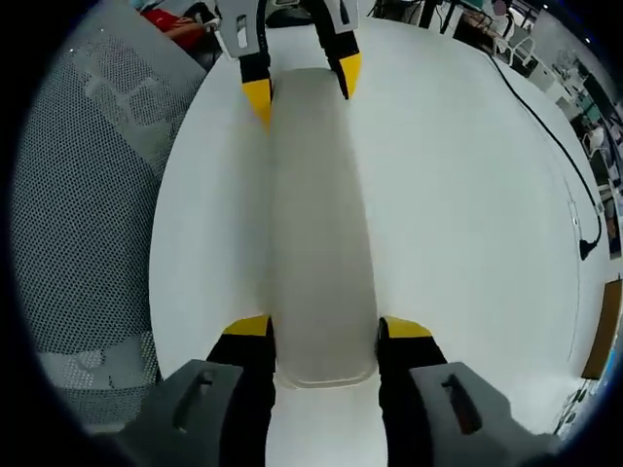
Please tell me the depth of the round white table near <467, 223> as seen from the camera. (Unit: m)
0.139 metres
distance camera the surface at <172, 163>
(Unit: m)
0.158 metres
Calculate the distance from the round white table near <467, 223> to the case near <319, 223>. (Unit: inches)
4.9 inches
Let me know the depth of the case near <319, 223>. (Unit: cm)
10.4 centimetres
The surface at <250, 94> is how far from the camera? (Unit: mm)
128 millimetres
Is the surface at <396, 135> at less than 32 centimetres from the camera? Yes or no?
yes
